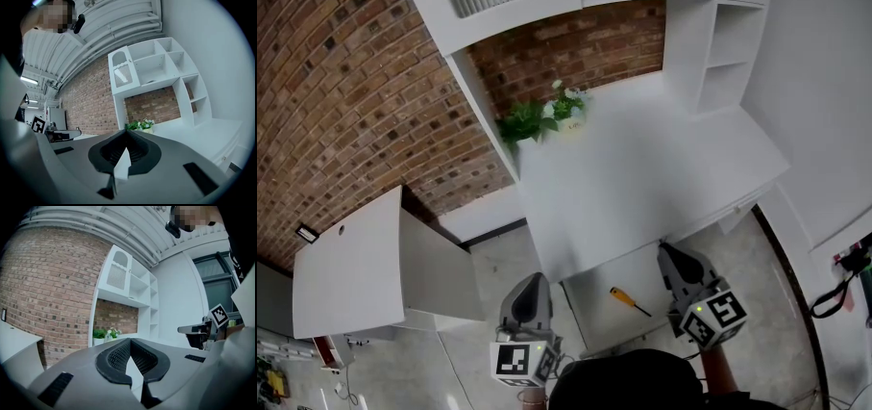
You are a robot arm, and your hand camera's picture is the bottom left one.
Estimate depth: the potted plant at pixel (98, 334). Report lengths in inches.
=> 19.6 in
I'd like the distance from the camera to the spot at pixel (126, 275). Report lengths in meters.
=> 0.621 m
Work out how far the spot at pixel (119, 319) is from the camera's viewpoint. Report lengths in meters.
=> 0.882 m
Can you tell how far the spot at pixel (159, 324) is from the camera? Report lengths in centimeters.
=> 118.1 cm
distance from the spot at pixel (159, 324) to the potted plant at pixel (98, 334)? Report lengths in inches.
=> 45.8 in
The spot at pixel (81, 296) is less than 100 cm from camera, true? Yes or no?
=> yes
